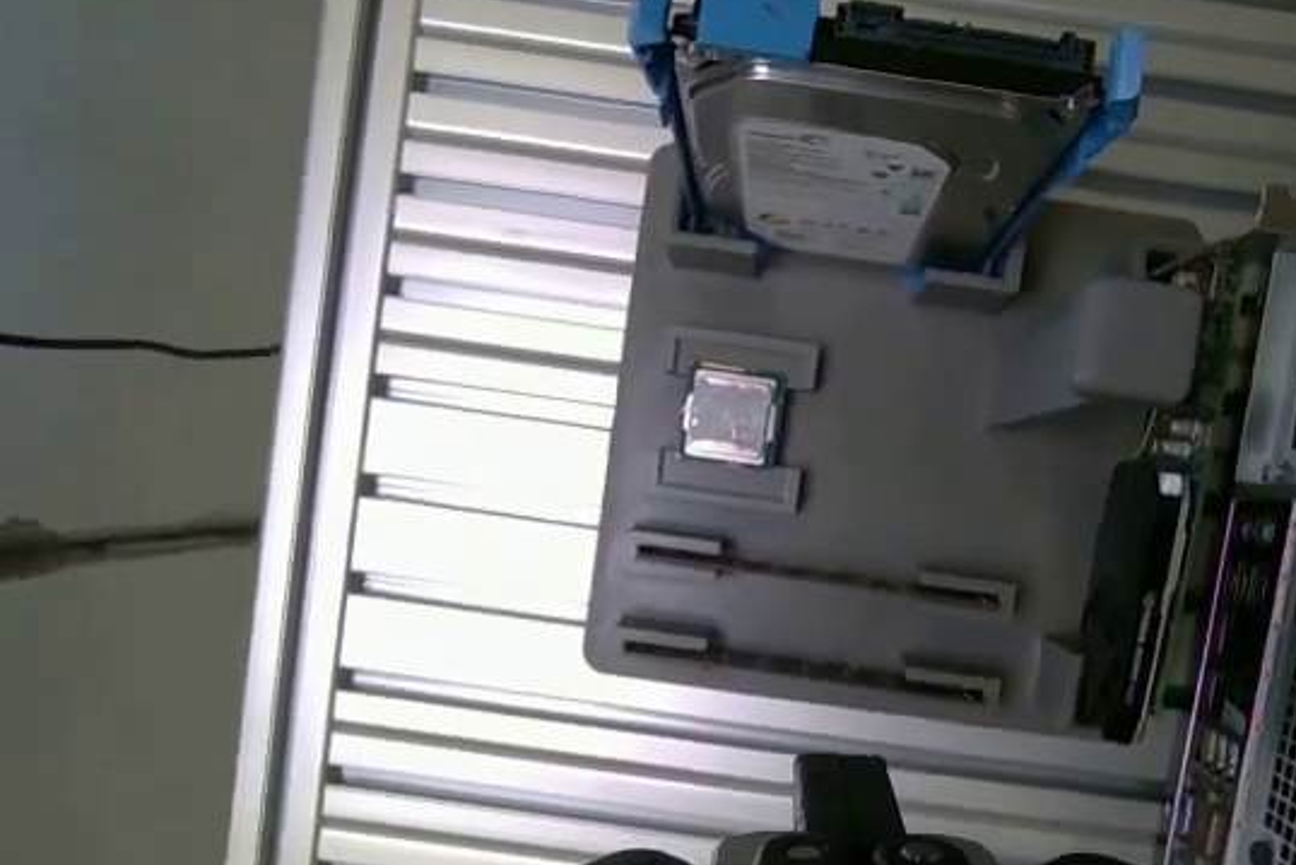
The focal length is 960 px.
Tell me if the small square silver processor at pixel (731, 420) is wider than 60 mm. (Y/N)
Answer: N
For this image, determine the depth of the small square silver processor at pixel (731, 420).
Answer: Depth: 354 mm.
